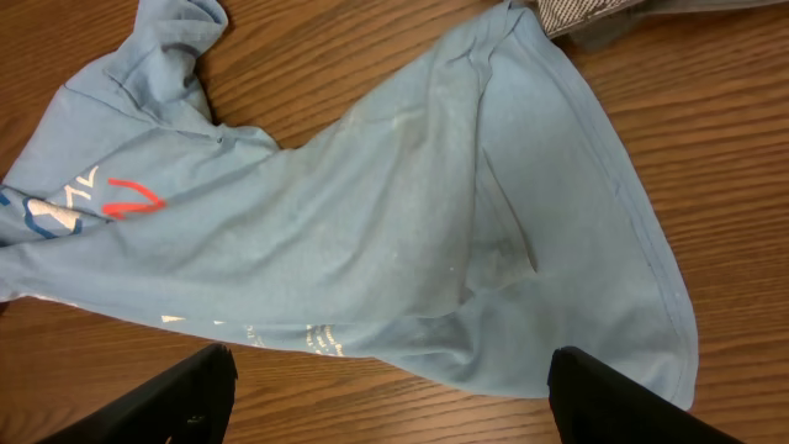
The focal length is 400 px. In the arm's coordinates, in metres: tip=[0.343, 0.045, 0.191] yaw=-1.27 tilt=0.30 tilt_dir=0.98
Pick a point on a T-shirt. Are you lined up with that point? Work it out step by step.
T-shirt: pixel (407, 210)
Spot straight below the gripper: (446, 216)
Error right in the image ≈ -0.028 m
Error up in the image ≈ 0.004 m
Image right, in the arm's axes = (cos(yaw), sin(yaw)) = (cos(-1.27), sin(-1.27)) = (0.296, -0.955)
Image up, in the arm's axes = (-sin(yaw), cos(yaw)) = (0.955, 0.296)
Move = error right × image right + error up × image up = -0.028 × (0.296, -0.955) + 0.004 × (0.955, 0.296) = (-0.004, 0.028) m
Goal = tip + move = (0.343, 0.045) + (-0.004, 0.028) = (0.339, 0.073) m
Distance to move = √((-0.004)² + 0.028²) = 0.028 m
Lined up (within 0.02 m)? 0.028 ≥ 0.02, so no
